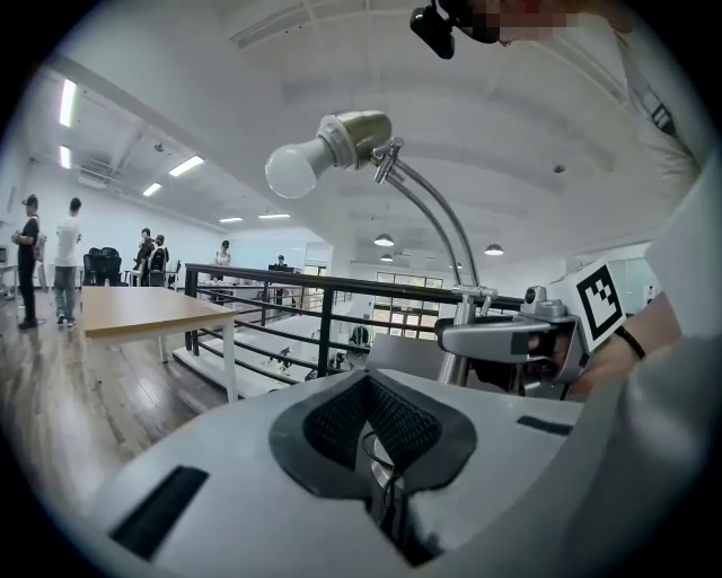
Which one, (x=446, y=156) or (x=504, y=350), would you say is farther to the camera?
(x=446, y=156)

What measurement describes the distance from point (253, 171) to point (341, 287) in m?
2.28

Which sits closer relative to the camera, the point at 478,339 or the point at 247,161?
the point at 478,339

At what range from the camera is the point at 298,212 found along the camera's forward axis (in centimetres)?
324.9

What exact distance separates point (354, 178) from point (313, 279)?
4.04 meters

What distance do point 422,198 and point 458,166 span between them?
4.787ft

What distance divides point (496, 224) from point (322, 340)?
258.26 inches

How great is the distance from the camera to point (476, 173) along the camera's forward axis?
9.665 ft

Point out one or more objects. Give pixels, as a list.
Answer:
- thin black lamp cord (386,464)

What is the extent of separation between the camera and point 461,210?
4571 millimetres

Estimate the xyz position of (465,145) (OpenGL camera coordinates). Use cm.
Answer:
(191.1, 264.6, -231.5)

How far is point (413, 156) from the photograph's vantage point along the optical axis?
2971 millimetres

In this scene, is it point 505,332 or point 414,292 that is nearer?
point 505,332

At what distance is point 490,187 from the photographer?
3.25m

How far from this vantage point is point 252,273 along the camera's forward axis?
1115mm

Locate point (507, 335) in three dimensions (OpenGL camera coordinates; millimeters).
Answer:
(124, -42, -118)

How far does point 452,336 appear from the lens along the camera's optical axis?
0.489ft

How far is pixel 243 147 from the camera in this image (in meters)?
1.52
